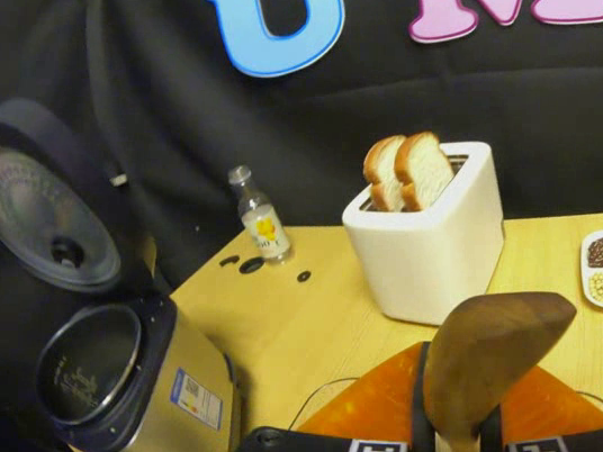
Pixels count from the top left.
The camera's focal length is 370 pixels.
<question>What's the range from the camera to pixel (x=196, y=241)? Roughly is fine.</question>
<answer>98 cm.</answer>
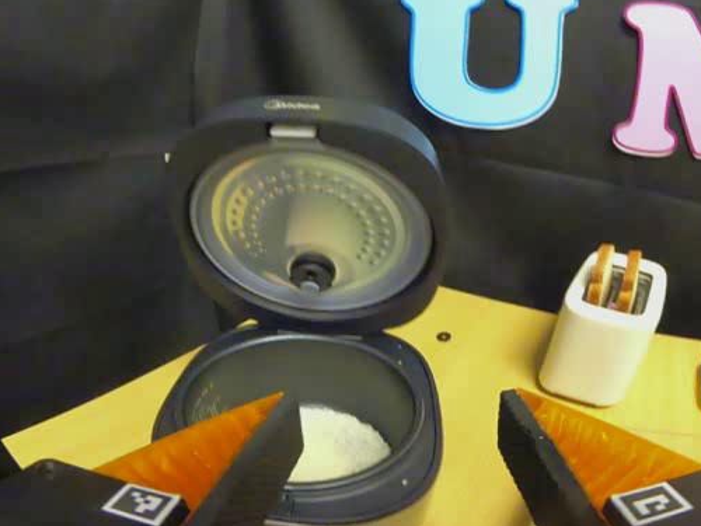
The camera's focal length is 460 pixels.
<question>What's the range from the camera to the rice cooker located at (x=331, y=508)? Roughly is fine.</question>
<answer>26 cm.</answer>
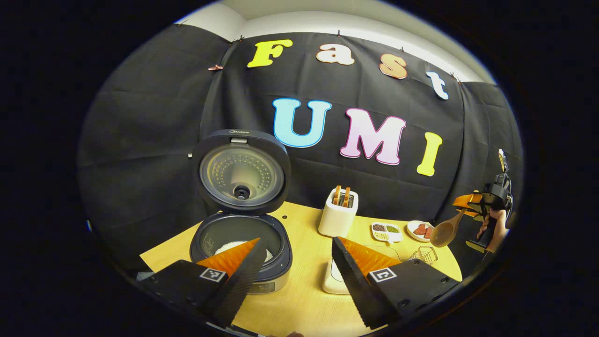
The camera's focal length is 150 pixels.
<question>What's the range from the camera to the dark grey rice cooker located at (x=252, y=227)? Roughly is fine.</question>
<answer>37 cm.</answer>
